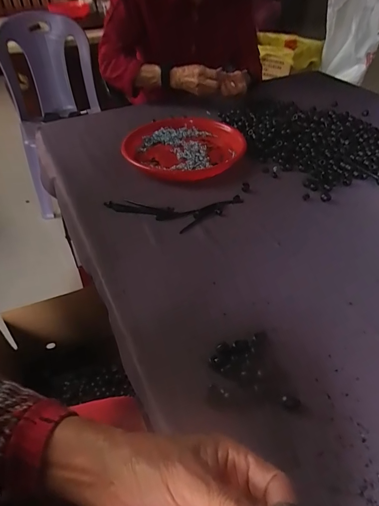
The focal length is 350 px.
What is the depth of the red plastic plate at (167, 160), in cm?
73.9
